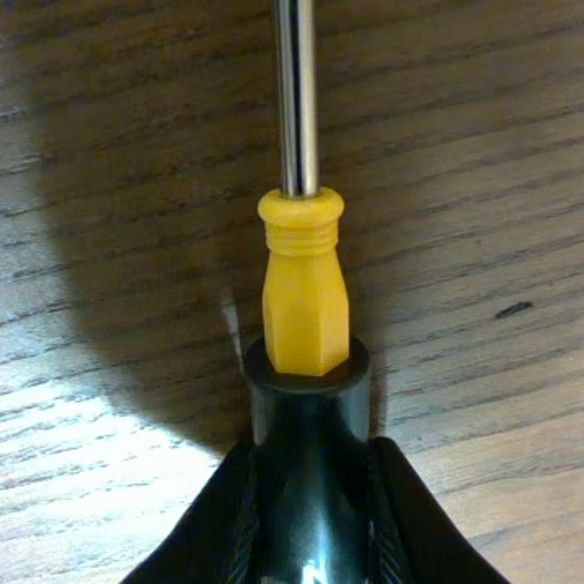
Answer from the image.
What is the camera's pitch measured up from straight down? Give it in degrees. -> 29 deg
